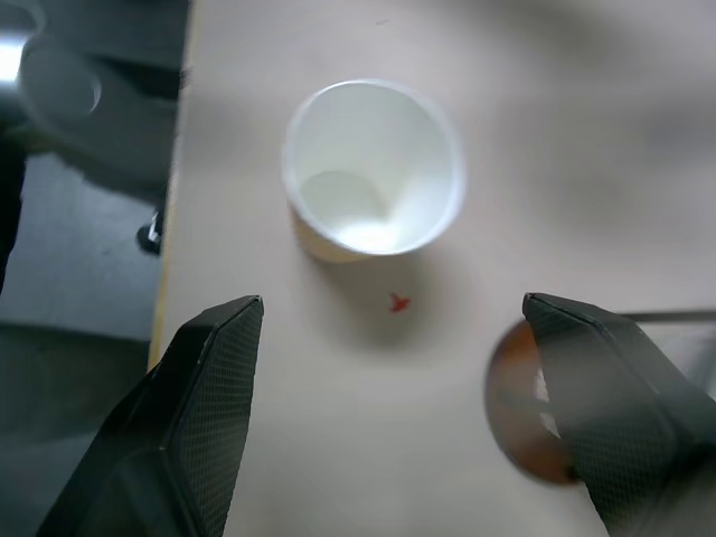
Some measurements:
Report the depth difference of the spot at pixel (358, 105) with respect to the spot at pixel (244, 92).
Approx. -2.2 inches.
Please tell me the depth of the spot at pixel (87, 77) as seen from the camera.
Approx. 10.8 inches.
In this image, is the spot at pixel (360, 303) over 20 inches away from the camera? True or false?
False.
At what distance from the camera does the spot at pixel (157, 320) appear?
Approx. 9.2 inches.
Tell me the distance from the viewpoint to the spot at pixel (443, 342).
Approx. 10.2 inches.
